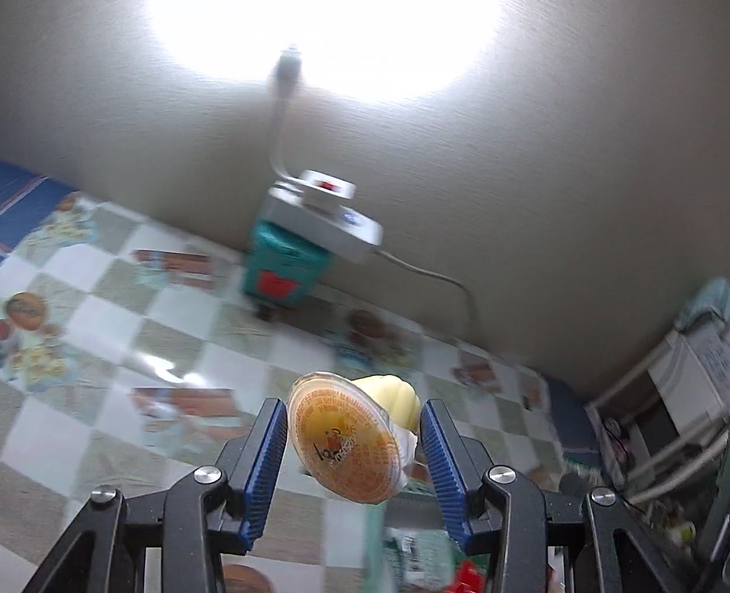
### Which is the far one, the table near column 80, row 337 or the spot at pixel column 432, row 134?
The spot at pixel column 432, row 134, by depth.

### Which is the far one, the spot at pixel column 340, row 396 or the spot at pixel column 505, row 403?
The spot at pixel column 505, row 403, by depth.

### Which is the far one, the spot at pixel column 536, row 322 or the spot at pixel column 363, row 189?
The spot at pixel column 536, row 322, by depth.

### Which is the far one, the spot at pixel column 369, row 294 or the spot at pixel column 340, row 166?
The spot at pixel column 369, row 294, by depth.

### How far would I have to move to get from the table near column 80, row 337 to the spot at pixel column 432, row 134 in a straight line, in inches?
Roughly 15.5 in.

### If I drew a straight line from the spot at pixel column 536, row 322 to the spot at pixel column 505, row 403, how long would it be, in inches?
Around 5.8 in, point to point.

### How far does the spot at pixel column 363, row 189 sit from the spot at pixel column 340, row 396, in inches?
About 12.5 in.

